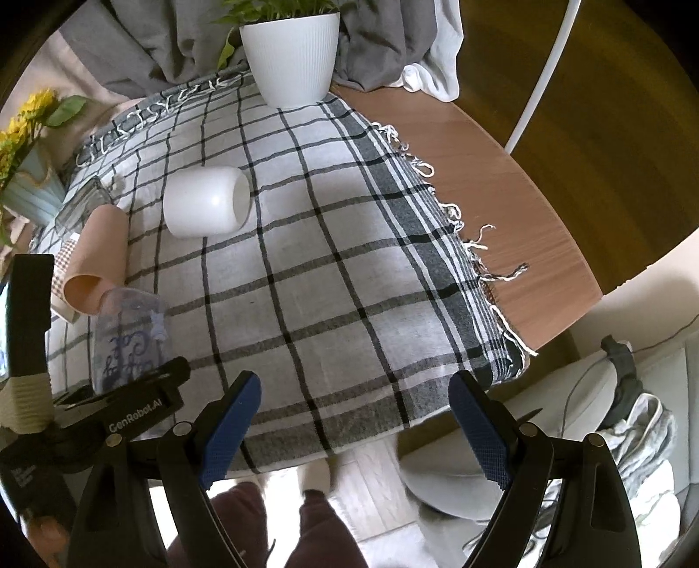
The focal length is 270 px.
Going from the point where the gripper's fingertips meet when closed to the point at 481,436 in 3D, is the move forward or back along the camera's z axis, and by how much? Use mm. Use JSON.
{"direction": "back", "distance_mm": 52}

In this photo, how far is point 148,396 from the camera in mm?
100

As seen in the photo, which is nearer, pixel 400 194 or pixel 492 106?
pixel 400 194

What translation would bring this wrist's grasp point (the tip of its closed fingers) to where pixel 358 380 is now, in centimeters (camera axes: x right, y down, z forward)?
(0.3, 2.2, 6.0)

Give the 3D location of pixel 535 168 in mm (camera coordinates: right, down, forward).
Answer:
(256, -185, 280)

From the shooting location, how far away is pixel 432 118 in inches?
13.17

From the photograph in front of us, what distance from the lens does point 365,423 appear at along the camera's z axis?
17.8cm

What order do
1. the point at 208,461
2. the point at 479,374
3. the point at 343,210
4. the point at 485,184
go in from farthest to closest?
1. the point at 485,184
2. the point at 343,210
3. the point at 479,374
4. the point at 208,461

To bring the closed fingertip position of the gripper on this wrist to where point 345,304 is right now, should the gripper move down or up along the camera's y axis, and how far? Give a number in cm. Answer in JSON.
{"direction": "up", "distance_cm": 3.3}

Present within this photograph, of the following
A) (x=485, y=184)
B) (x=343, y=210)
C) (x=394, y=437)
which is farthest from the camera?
(x=394, y=437)

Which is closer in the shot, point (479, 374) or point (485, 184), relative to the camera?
point (479, 374)

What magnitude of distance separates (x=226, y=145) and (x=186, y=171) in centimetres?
14.1

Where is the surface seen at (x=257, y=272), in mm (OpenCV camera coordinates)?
(-81, -24, 219)

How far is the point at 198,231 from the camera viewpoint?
20.3 cm

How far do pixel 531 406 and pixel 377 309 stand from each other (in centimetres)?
67.1

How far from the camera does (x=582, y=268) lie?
246 millimetres

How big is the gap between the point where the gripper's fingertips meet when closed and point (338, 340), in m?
0.072

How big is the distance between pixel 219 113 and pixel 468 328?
471mm

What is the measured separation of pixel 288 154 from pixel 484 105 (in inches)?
12.49

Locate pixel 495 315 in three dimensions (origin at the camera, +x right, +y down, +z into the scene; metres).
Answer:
(0.123, 0.013, 0.210)

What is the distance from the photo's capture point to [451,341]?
0.202 meters

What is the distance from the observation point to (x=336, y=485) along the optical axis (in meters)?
0.798

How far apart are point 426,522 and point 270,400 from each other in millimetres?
589

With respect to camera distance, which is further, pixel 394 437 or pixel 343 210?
pixel 394 437

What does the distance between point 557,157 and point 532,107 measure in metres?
0.078

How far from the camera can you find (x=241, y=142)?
11.34 inches

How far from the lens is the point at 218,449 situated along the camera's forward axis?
6.9 centimetres
